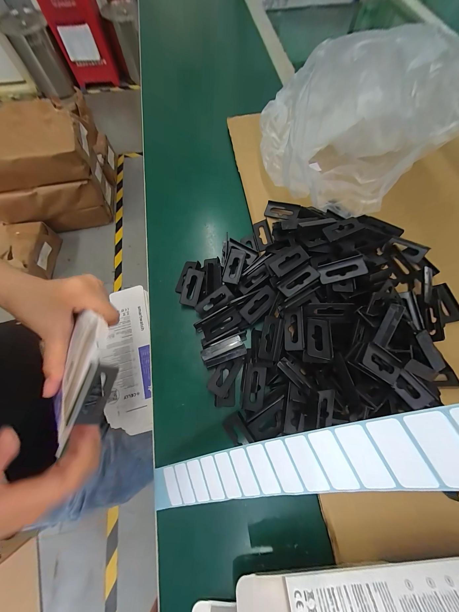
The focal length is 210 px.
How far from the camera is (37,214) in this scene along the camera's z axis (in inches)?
42.57

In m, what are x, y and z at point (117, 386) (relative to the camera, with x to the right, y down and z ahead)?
(-0.190, 0.137, 0.353)

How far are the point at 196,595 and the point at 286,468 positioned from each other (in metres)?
0.163

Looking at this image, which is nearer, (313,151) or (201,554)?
(201,554)

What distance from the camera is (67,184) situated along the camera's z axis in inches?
39.61

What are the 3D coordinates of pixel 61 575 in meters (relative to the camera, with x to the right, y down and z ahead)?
(-0.578, 0.928, 0.718)

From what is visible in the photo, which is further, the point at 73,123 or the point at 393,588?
the point at 73,123

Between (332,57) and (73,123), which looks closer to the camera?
(332,57)

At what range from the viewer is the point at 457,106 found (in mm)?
192

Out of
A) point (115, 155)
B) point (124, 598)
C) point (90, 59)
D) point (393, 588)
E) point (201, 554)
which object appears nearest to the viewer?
point (393, 588)

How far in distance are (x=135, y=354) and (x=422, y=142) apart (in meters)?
0.465

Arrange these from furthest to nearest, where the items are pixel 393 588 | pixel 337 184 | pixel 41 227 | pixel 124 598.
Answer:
pixel 41 227, pixel 124 598, pixel 337 184, pixel 393 588

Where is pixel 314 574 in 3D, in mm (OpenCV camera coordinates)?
(65, 204, 158)

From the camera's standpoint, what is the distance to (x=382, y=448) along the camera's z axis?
0.340ft

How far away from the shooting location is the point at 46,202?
1.055 meters

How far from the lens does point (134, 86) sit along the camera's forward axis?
1848mm

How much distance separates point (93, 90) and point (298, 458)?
2.890 meters

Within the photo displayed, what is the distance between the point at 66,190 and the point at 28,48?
5.411ft

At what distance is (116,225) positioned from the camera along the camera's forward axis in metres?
1.284

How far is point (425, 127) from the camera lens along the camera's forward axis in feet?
0.663

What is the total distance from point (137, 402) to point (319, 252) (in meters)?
0.355

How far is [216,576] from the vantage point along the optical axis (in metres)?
0.183

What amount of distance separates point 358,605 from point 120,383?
0.355 meters
